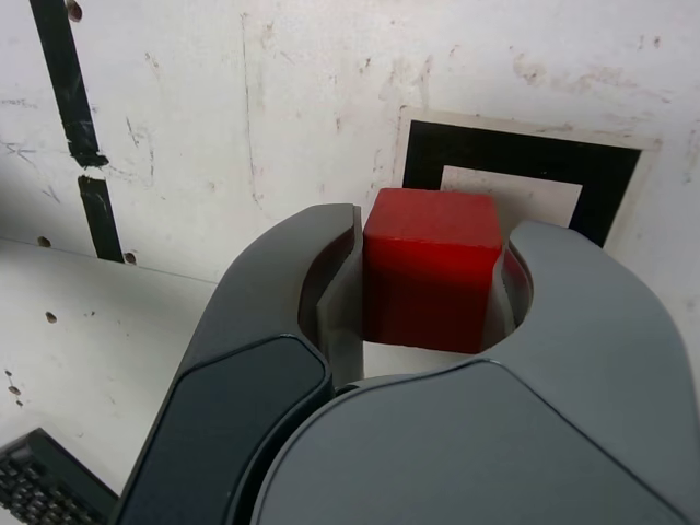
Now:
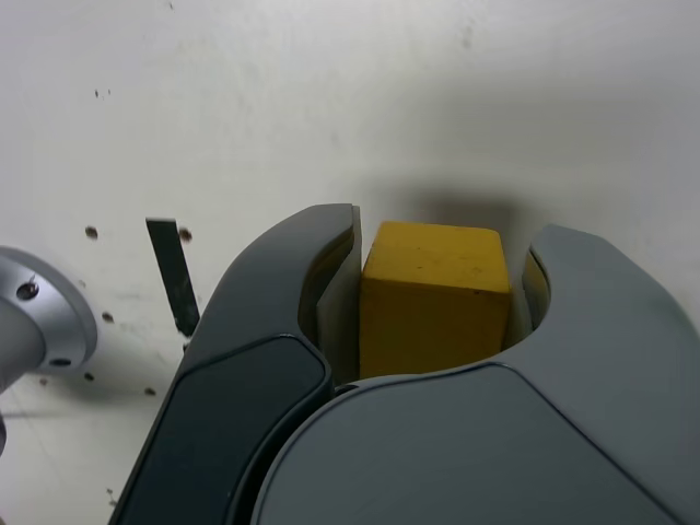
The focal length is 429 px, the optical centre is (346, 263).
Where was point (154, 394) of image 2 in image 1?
[49, 246]
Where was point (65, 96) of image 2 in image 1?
out of view
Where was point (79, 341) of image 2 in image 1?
out of view
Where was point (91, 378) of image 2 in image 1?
out of view
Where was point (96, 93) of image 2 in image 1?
out of view
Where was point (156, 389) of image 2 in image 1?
[51, 242]
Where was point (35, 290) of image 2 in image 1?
out of view
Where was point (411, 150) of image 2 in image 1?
out of view
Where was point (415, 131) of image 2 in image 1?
out of view
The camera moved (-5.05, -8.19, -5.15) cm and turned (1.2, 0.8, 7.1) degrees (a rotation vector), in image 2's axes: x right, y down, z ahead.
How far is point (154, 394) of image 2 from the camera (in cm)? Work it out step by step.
In image 1: (49, 246)
Lens distortion: small
With the camera's turn undone = (49, 246) rotated by (-1.2, -0.8, -7.1) degrees = (41, 292)
Disparity in x = 41 − 154 = -113 px
Pixels from centre = 41 − 346 = -305 px
Depth = (focal length × move right − pixels from centre × move ahead) ÷ disparity = (429 × (-5.05) − (-305) × (-5.15)) ÷ (-113) = (-2166.45 − 1570.75) ÷ (-113) = -3737.2 ÷ (-113) = 33.1 cm
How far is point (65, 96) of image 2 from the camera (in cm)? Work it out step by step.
In image 1: out of view, so can't triangulate
Depth ≈ 22.4 cm
